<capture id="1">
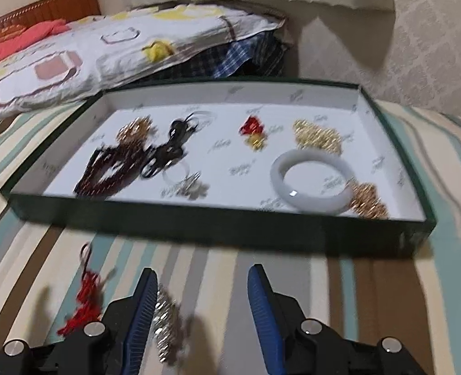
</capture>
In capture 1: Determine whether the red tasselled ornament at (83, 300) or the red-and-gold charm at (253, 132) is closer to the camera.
the red tasselled ornament
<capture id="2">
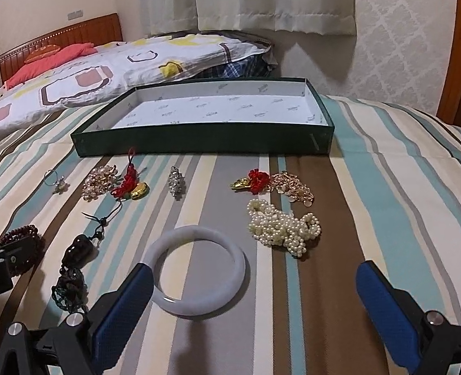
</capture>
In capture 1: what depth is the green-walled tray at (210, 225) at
approx. 159 mm
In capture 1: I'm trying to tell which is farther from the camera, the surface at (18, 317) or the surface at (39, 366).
the surface at (18, 317)
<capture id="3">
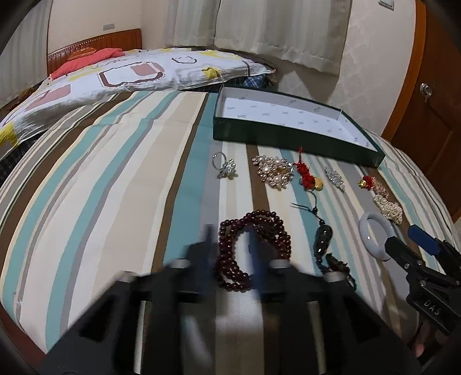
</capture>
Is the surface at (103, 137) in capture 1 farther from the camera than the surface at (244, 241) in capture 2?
yes
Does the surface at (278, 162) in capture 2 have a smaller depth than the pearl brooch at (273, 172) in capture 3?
no
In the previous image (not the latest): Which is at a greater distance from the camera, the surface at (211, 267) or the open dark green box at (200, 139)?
the open dark green box at (200, 139)
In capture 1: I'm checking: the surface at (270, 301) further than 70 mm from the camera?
yes
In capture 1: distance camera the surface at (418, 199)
approx. 158 mm
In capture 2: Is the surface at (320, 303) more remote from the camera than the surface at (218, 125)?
no
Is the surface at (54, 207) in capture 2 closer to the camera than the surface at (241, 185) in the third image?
no
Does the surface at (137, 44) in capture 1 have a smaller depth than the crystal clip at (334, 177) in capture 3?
no
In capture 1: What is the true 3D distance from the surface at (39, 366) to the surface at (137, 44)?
approx. 768 mm
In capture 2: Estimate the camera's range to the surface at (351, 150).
approx. 268 mm
